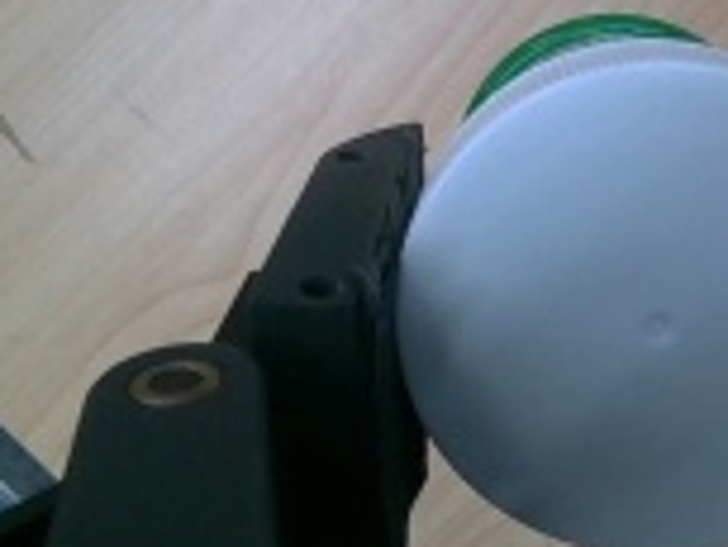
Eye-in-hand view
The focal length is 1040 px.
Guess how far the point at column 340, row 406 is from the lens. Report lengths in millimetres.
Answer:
81 mm
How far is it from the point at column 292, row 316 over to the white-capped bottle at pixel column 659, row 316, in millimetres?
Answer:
31 mm
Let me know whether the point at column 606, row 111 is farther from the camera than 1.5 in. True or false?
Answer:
true
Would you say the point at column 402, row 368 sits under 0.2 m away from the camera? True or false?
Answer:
true
